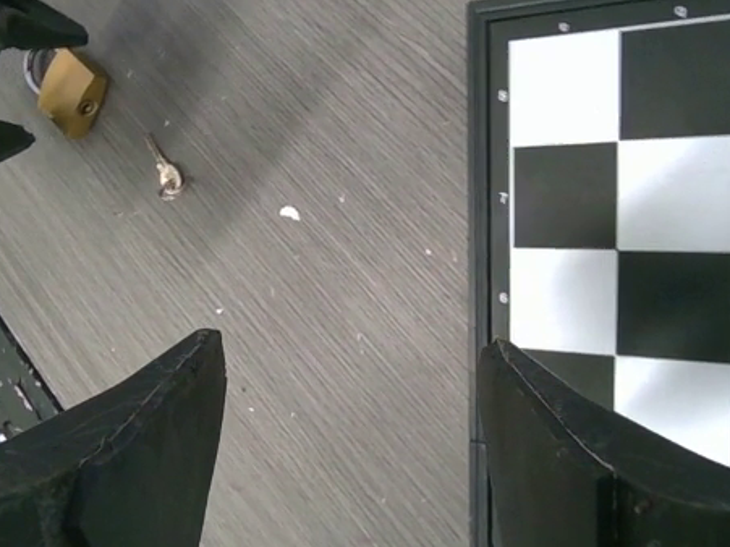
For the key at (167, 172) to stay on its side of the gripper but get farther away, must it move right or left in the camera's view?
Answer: left
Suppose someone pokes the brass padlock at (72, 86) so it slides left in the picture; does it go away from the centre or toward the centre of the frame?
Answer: away from the centre
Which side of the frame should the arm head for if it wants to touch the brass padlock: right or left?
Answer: left
